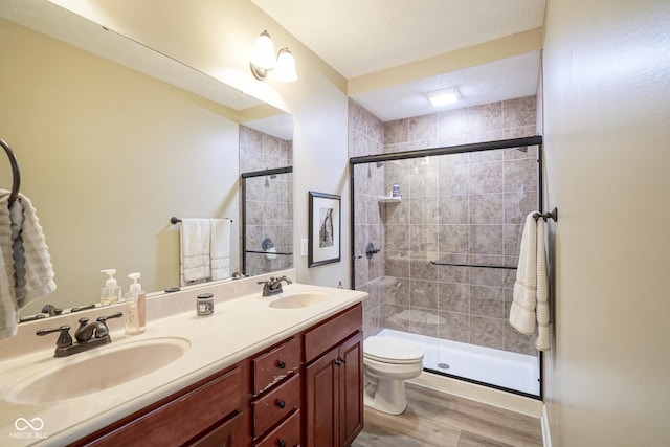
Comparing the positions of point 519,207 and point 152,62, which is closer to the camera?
point 152,62

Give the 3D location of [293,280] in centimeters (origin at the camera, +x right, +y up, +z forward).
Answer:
(-29, -40, 211)

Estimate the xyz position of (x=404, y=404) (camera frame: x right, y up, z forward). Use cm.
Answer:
(50, -130, 216)

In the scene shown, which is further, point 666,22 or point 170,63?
point 170,63

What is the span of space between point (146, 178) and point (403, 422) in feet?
6.99

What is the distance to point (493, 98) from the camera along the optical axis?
283 cm

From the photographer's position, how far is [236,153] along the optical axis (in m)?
1.76

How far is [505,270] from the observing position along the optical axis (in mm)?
2812

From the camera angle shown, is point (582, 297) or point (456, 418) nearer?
point (582, 297)

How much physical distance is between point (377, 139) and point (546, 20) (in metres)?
1.78

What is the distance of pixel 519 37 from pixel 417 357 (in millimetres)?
2358

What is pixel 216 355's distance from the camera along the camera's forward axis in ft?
3.13

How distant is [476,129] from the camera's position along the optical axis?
3.00 metres

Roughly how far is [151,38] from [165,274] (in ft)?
3.46

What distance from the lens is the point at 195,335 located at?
1.13 metres

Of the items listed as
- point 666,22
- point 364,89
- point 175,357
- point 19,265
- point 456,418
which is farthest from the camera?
point 364,89

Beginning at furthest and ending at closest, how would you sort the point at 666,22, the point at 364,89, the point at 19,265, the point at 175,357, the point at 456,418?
the point at 364,89, the point at 456,418, the point at 175,357, the point at 19,265, the point at 666,22

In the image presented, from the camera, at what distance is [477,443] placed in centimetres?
182

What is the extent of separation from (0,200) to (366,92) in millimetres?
2529

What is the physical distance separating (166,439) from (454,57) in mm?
2779

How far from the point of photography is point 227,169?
170 centimetres

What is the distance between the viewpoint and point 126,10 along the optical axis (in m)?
1.24

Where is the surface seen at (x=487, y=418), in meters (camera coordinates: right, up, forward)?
(1.05, -1.34, 2.06)
